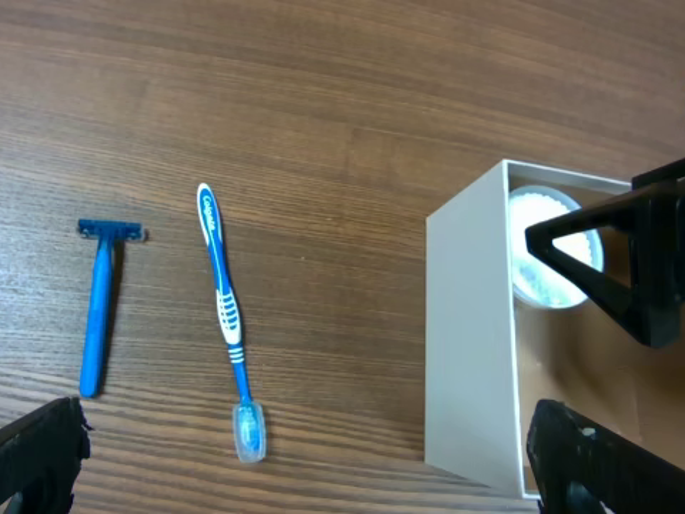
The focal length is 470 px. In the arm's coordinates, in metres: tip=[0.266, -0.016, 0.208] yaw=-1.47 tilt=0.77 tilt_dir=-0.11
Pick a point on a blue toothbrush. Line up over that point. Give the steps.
Blue toothbrush: at (249, 430)
Going straight down, the gripper lands at: (239, 404)
Error right in the image ≈ 0.006 m
Error up in the image ≈ -0.016 m
Image right, in the arm's axes = (cos(yaw), sin(yaw)) = (cos(-1.47), sin(-1.47)) = (0.101, -0.995)
Image up, in the arm's axes = (-sin(yaw), cos(yaw)) = (0.995, 0.101)
Move = error right × image right + error up × image up = 0.006 × (0.101, -0.995) + (-0.016) × (0.995, 0.101) = (-0.015, -0.008) m
Target = tip + move = (0.266, -0.016) + (-0.015, -0.008) = (0.251, -0.024) m
Distance to move = √((-0.015)² + (-0.008)²) = 0.017 m
Lined up to begin with (within 0.02 m)? 0.017 < 0.02, so yes
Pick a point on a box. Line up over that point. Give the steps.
Box: at (661, 380)
Going straight down, the gripper lands at: (239, 404)
Error right in the image ≈ 0.344 m
Error up in the image ≈ 0.020 m
Image right, in the arm's axes = (cos(yaw), sin(yaw)) = (cos(-1.47), sin(-1.47)) = (0.101, -0.995)
Image up, in the arm's axes = (-sin(yaw), cos(yaw)) = (0.995, 0.101)
Move = error right × image right + error up × image up = 0.344 × (0.101, -0.995) + 0.020 × (0.995, 0.101) = (0.055, -0.340) m
Target = tip + move = (0.266, -0.016) + (0.055, -0.340) = (0.321, -0.356) m
Distance to move = √(0.055² + (-0.340)²) = 0.344 m
Lined up to begin with (within 0.02 m)? 0.344 ≥ 0.02, so no
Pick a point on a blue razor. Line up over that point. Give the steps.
Blue razor: at (113, 230)
Going straight down, the gripper lands at: (239, 404)
Error right in the image ≈ -0.088 m
Error up in the image ≈ 0.108 m
Image right, in the arm's axes = (cos(yaw), sin(yaw)) = (cos(-1.47), sin(-1.47)) = (0.101, -0.995)
Image up, in the arm's axes = (-sin(yaw), cos(yaw)) = (0.995, 0.101)
Move = error right × image right + error up × image up = -0.088 × (0.101, -0.995) + 0.108 × (0.995, 0.101) = (0.099, 0.098) m
Target = tip + move = (0.266, -0.016) + (0.099, 0.098) = (0.365, 0.082) m
Distance to move = √(0.099² + 0.098²) = 0.139 m
Lined up to begin with (within 0.02 m)? 0.139 ≥ 0.02, so no
